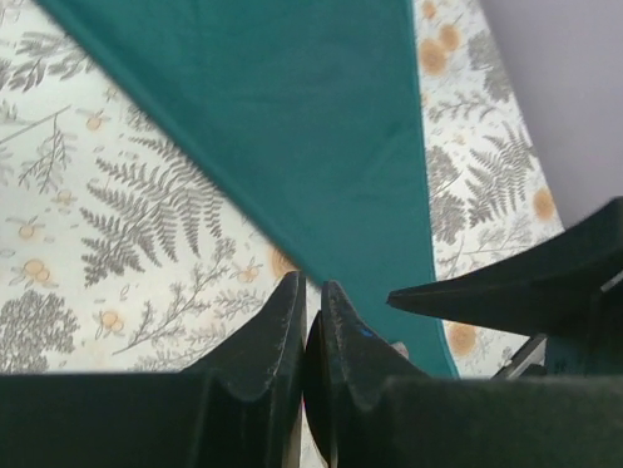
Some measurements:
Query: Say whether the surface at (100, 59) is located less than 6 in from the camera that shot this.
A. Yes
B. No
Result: B. No
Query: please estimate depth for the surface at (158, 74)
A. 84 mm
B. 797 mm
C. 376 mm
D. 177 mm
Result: C. 376 mm
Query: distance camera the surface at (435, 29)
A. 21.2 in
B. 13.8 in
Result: A. 21.2 in
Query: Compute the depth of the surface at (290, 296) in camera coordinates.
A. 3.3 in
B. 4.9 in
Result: B. 4.9 in
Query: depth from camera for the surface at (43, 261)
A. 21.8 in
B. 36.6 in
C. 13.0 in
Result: C. 13.0 in
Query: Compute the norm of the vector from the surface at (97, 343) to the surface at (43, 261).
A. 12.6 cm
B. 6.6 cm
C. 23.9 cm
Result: B. 6.6 cm
